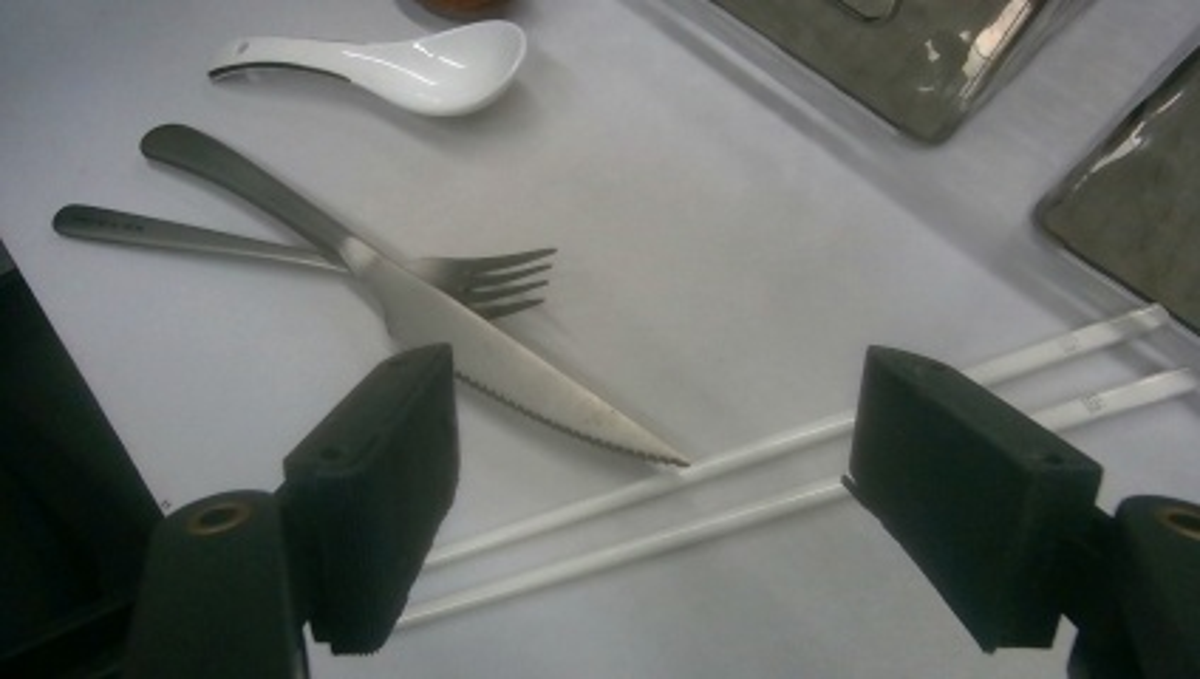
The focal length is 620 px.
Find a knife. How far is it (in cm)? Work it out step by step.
Pixel: (502, 369)
Endpoints: (392, 336), (426, 284)
Size in pixels = √((426 − 392)² + (336 − 284)²) = 62 px
Actual size ≈ 1.9 cm
Depth = focal length × actual size / size in pixels = 620 × 1.9 / 62 = 19.0 cm
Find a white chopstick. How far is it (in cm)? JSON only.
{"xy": [1161, 389], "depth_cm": 17.8}
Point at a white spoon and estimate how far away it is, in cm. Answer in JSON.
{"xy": [440, 74], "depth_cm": 22.3}
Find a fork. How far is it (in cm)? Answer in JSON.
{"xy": [485, 281], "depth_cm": 20.2}
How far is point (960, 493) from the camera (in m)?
0.074
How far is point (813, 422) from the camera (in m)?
0.181
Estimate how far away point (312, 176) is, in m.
0.223
